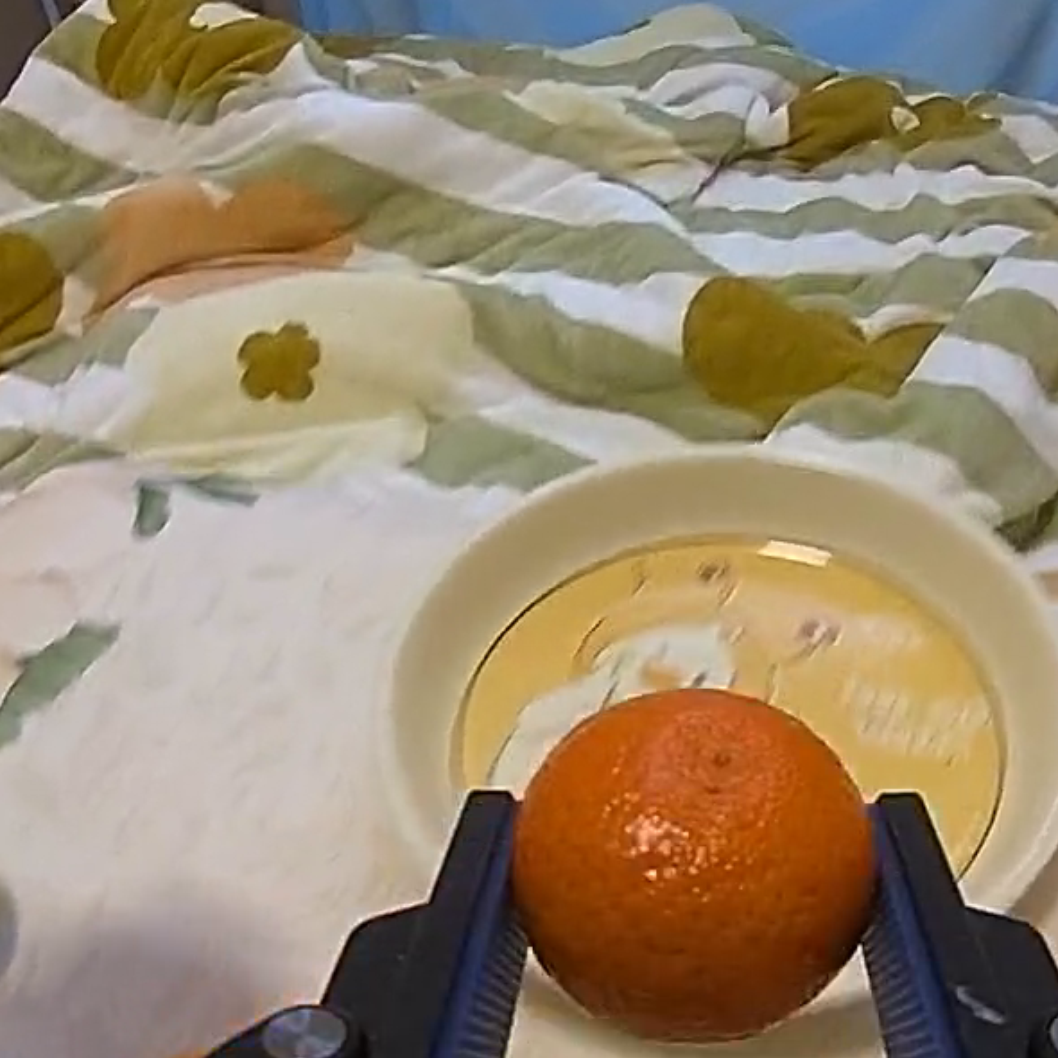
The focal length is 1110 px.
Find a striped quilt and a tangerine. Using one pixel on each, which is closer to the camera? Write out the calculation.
Striped quilt: pixel (232, 251), depth ~ 87.9 cm
Tangerine: pixel (689, 834), depth ~ 10.2 cm
Depths: 10.2 < 87.9
Answer: tangerine
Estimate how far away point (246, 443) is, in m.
0.74
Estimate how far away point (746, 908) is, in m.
0.10
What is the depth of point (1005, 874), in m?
0.26
